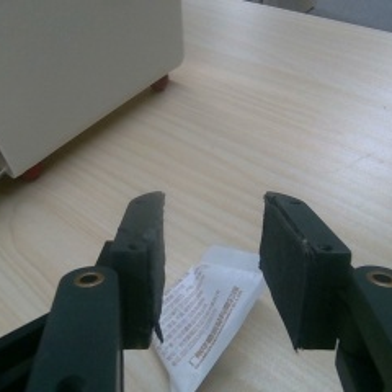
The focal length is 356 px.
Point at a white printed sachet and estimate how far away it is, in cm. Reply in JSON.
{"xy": [206, 304], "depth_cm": 15.0}
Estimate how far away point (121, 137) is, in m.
0.248
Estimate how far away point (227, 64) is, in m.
0.307
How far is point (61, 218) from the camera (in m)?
0.203
